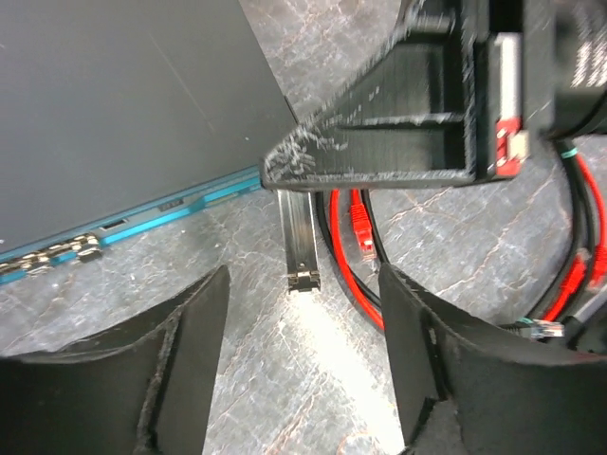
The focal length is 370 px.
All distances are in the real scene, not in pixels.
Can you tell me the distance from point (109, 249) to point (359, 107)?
0.20 m

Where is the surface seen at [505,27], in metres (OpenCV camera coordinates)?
(0.076, -0.078, 0.141)

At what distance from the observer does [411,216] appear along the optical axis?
311 millimetres

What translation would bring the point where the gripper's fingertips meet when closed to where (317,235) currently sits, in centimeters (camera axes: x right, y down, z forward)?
(0.8, -1.3, 13.9)

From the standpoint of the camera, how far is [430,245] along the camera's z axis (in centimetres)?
30.9

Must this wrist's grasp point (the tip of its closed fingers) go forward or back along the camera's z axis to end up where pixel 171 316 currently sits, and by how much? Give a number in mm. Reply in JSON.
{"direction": "back", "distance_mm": 56}

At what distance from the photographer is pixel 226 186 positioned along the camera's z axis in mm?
245

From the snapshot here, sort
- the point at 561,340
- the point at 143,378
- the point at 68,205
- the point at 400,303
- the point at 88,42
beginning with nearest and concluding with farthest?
the point at 143,378 < the point at 400,303 < the point at 68,205 < the point at 88,42 < the point at 561,340

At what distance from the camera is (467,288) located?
0.31 m

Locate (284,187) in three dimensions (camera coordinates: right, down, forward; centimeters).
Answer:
(-1.0, -1.7, 15.3)

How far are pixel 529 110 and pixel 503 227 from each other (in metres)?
0.23

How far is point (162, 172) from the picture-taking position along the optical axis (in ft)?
0.75

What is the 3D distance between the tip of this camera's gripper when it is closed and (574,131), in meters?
0.13

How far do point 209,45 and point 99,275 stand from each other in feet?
0.57

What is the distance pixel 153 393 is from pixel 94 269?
7.99 inches

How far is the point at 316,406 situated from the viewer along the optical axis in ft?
0.85

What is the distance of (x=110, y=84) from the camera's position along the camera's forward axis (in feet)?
0.76

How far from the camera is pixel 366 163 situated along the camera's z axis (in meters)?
0.15

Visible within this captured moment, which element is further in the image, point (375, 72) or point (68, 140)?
point (68, 140)

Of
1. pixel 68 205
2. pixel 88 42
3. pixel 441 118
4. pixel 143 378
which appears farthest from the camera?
pixel 88 42

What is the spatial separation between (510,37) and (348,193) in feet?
0.59

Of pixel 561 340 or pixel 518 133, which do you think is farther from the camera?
pixel 561 340

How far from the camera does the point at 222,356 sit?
0.828 ft

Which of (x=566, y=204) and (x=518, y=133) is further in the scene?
(x=566, y=204)

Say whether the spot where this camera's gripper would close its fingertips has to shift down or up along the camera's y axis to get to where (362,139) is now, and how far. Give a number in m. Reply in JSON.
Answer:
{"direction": "up", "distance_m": 0.055}

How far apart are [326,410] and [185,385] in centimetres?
19.2

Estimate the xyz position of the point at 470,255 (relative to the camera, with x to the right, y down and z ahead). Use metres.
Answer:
(0.138, 0.023, 0.316)
